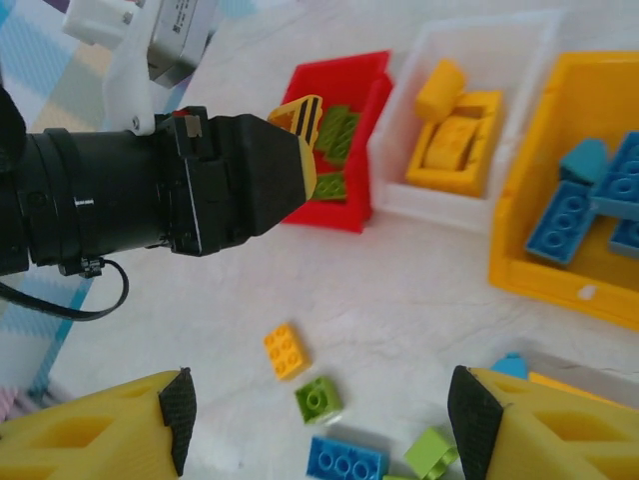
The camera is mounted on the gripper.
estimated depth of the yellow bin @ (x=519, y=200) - 28 centimetres
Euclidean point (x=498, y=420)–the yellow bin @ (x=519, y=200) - 25 centimetres
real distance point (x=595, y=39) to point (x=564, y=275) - 25 centimetres
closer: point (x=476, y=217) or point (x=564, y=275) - Point (x=564, y=275)
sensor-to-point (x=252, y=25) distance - 70 centimetres
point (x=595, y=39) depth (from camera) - 37 centimetres
